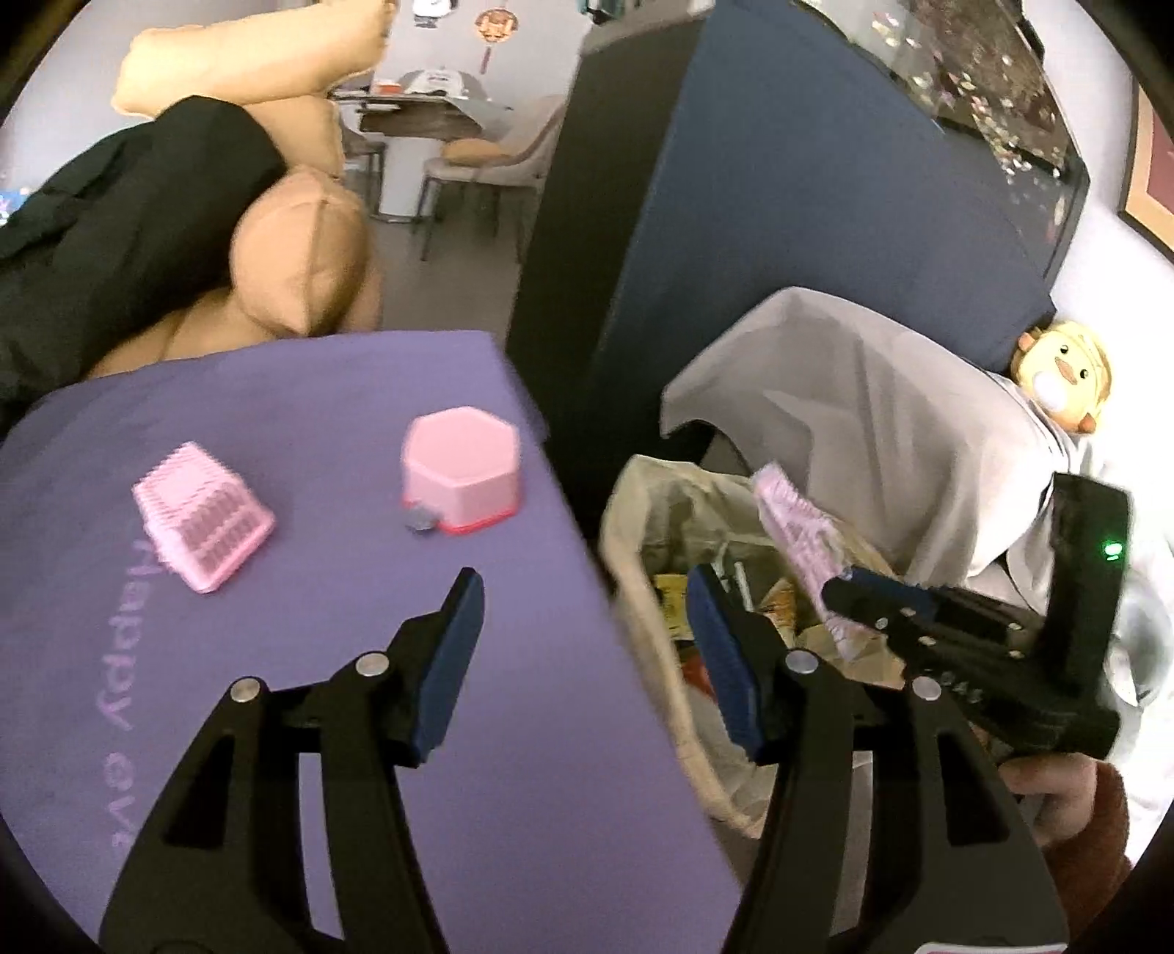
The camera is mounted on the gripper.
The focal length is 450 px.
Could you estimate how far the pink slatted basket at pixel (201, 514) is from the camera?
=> 15.2 centimetres
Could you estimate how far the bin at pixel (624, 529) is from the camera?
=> 26.6 centimetres
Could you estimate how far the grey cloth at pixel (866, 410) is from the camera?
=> 30.1 centimetres
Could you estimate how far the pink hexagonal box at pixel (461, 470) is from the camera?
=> 21.5 centimetres
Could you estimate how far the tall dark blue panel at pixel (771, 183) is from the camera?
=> 31.5 centimetres
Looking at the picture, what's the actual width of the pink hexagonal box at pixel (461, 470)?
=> 6.1 centimetres
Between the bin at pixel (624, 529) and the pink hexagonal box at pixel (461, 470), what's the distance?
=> 10.4 centimetres
